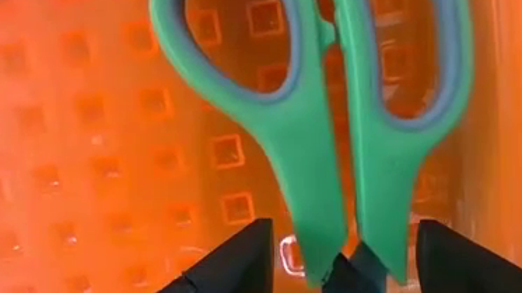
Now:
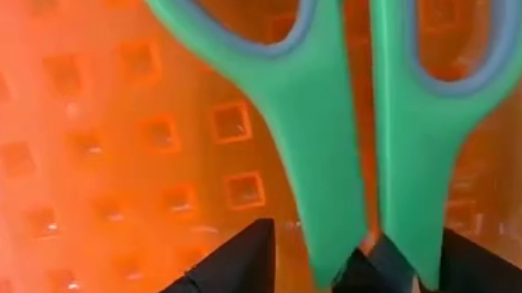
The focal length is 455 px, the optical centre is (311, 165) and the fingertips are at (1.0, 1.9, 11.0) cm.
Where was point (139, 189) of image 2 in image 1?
[149, 207]
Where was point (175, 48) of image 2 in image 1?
[185, 92]
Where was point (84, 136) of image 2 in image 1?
[103, 163]
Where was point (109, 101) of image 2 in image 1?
[127, 134]
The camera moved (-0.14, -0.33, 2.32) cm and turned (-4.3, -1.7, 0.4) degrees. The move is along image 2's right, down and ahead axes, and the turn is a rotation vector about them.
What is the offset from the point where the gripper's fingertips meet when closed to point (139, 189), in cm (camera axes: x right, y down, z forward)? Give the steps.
Match in image 1: (149, 207)
Lens distortion: small
With the camera's turn undone = (149, 207) rotated by (4.3, 1.7, -0.4) degrees = (165, 174)
Shift in x = 165 − 139 = 26 px
Pixels from centre = 165 − 311 = -146 px
Depth = (focal length × move right − pixels from centre × move ahead) ÷ shift = (455 × (-0.14) − (-146) × 2.32) ÷ 26 = (-63.7 − (-338.72)) ÷ 26 = 275.02 ÷ 26 = 10.6 cm
Right of the camera = (x − centre x) × depth ÷ focal length = (139 − 311) × 10.6 ÷ 455 = -4.0 cm
Down from the camera = (y − centre y) × depth ÷ focal length = (189 − 165) × 10.6 ÷ 455 = 0.6 cm
From the fingertips = (right, down, depth) − fingertips = (-4.0, 0.6, 10.6) − (1.0, 1.9, 11.0) = (-5.0, -1.3, -0.4) cm
Between the fingers? no
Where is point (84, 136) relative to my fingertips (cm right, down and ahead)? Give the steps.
Match in image 1: (103, 163)
Lens distortion: small
With the camera's turn undone = (103, 163) rotated by (4.3, 1.7, -0.4) degrees = (118, 130)
Shift in x = 118 − 84 = 34 px
Pixels from centre = 118 − 311 = -193 px
Depth = (focal length × move right − pixels from centre × move ahead) ÷ shift = (455 × (-0.14) − (-193) × 2.32) ÷ 34 = (-63.7 − (-447.76)) ÷ 34 = 384.06 ÷ 34 = 11.3 cm
Right of the camera = (x − centre x) × depth ÷ focal length = (84 − 311) × 11.3 ÷ 455 = -5.6 cm
Down from the camera = (y − centre y) × depth ÷ focal length = (136 − 165) × 11.3 ÷ 455 = -0.7 cm
From the fingertips = (right, down, depth) − fingertips = (-5.6, -0.7, 11.3) − (1.0, 1.9, 11.0) = (-6.6, -2.6, 0.3) cm
Between the fingers? no
